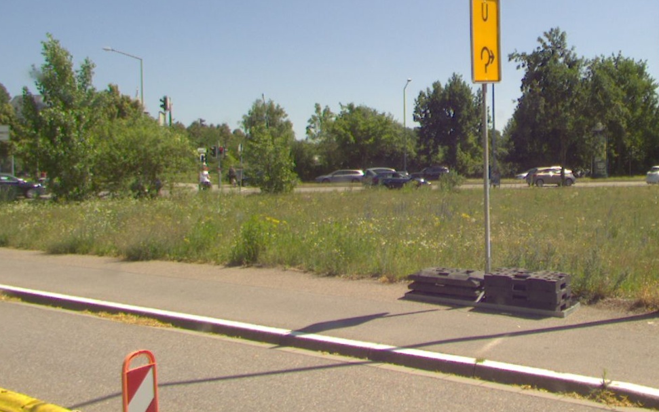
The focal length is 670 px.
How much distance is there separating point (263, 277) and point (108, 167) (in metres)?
19.4

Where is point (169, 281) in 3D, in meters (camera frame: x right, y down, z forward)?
(-2.03, 0.94, 9.24)

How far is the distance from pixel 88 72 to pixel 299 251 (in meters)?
19.7

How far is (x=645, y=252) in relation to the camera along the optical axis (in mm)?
9553

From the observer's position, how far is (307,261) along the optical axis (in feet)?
31.8

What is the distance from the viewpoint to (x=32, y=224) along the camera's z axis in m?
15.4

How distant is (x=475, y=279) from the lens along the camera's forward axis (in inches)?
272

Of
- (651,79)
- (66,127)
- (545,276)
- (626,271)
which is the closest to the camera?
(545,276)

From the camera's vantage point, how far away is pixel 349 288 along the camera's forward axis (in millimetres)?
8094

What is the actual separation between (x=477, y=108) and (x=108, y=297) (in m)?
64.7

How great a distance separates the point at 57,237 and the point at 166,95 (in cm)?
3424

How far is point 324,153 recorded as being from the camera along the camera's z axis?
7559 cm

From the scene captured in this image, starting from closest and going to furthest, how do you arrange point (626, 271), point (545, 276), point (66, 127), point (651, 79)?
1. point (545, 276)
2. point (626, 271)
3. point (66, 127)
4. point (651, 79)

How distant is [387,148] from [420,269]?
2602 inches

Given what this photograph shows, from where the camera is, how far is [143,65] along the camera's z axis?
176ft

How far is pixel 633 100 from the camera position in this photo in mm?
67019

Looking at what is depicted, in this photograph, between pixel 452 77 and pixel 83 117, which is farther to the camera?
pixel 452 77

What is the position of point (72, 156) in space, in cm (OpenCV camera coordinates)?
(-927, -181, 2652)

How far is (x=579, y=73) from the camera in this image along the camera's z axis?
40.9m

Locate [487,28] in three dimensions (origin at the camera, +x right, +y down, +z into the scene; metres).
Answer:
(1.66, -1.80, 6.77)

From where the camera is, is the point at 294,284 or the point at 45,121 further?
the point at 45,121

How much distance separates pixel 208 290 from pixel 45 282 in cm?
262

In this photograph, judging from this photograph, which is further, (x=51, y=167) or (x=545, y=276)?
(x=51, y=167)
